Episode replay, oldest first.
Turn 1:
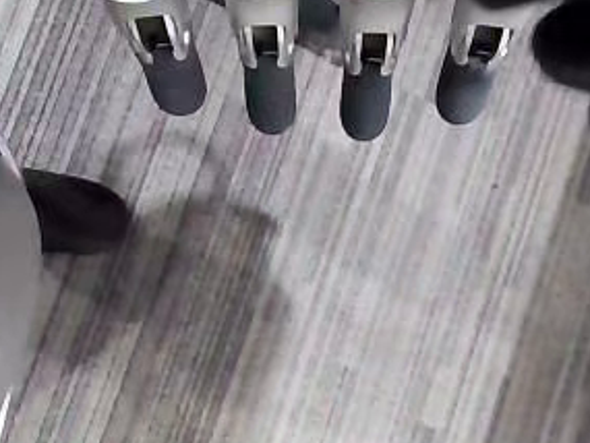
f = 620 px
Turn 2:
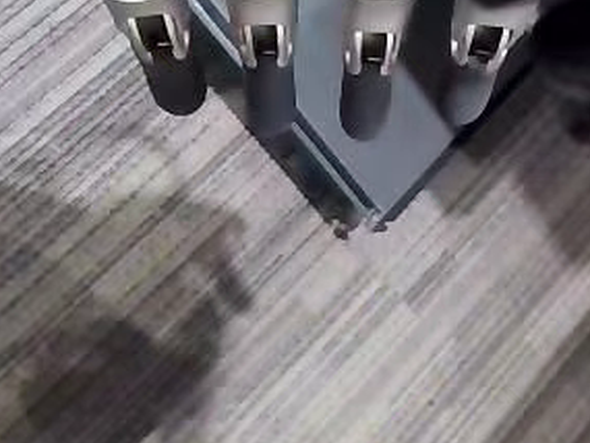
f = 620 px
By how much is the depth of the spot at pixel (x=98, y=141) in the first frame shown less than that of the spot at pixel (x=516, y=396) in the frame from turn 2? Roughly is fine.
130 mm

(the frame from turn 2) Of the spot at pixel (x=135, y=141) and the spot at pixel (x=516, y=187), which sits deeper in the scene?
The spot at pixel (x=516, y=187)

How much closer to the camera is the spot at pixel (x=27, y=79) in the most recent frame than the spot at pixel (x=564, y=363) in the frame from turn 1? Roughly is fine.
130 mm

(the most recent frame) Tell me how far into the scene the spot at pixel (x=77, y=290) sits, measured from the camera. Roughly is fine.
About 584 mm

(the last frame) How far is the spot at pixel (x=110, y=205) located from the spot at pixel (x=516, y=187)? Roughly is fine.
About 440 mm

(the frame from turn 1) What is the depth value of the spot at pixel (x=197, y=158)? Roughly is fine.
About 608 mm

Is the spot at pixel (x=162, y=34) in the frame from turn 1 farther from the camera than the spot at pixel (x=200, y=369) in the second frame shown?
No

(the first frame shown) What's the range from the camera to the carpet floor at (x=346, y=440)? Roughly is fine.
About 633 mm

